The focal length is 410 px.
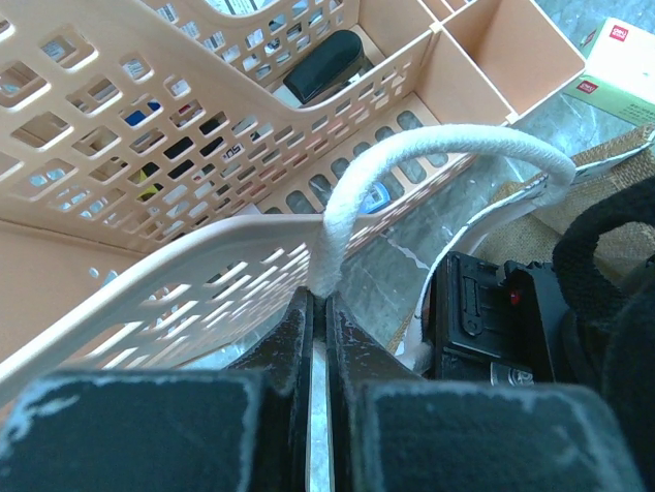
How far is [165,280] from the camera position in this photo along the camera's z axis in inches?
3.21

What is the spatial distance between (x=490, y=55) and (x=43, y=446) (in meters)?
0.386

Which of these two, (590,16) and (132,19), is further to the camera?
(590,16)

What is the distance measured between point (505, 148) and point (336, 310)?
0.086 m

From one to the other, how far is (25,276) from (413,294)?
0.857 feet

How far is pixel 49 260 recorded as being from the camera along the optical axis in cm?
17.5

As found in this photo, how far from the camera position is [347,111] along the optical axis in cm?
29.7

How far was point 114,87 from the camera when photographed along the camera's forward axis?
142 millimetres

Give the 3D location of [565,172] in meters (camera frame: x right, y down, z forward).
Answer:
(0.104, -0.032, 0.176)

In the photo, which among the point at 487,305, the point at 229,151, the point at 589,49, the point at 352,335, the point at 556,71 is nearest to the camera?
the point at 352,335

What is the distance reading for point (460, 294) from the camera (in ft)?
0.561

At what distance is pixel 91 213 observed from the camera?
198mm

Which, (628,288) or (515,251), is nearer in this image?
(628,288)

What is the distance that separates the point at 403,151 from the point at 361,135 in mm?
231

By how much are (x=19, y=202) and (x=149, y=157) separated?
0.176ft

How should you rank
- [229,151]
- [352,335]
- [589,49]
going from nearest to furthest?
[352,335] < [229,151] < [589,49]

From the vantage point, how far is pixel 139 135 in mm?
166

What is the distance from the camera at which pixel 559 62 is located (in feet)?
0.919

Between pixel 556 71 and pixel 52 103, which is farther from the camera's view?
pixel 556 71

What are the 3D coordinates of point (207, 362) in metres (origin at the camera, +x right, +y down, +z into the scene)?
(-0.098, 0.094, 0.327)

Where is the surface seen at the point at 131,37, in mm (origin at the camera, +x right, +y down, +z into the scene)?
(-61, -64, 124)

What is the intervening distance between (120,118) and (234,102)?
57 mm

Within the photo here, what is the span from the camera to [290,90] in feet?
0.984
